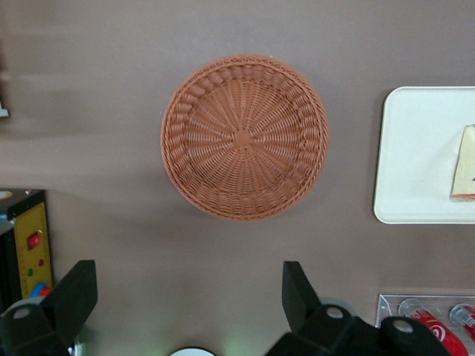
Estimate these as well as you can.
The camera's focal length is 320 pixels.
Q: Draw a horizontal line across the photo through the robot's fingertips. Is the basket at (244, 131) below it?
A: No.
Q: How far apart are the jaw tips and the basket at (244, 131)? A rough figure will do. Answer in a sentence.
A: It's 45 centimetres.
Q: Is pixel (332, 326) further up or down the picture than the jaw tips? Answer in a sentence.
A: In the picture, pixel (332, 326) appears further down.
